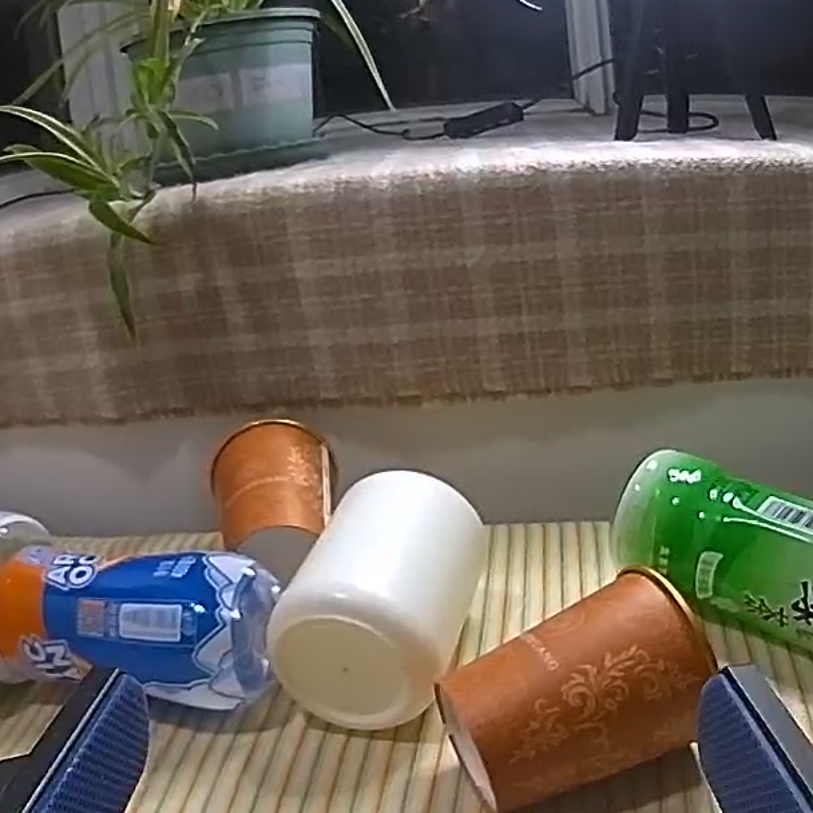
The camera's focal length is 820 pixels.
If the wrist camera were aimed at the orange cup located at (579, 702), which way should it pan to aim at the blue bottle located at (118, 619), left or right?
left
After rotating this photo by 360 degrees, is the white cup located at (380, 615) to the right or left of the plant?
right
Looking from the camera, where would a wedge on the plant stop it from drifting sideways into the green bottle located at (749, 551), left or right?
right
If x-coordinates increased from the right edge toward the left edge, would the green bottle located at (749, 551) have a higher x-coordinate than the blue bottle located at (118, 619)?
no
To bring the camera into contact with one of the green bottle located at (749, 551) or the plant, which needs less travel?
the green bottle
